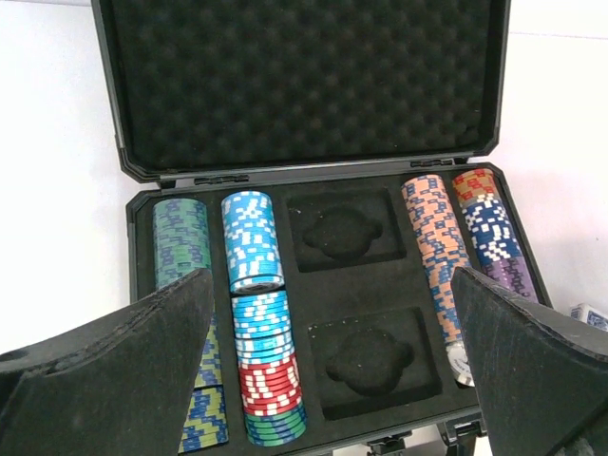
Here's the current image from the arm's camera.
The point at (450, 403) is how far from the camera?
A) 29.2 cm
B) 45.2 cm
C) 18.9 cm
A
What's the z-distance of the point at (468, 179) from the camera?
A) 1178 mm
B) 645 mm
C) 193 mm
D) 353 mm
D
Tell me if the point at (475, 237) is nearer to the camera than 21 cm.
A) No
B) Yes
A
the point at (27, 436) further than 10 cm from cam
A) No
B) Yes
A
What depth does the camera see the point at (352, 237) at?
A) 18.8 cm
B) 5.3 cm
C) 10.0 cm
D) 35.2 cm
D
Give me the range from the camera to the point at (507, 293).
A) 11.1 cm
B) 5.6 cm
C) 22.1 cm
A
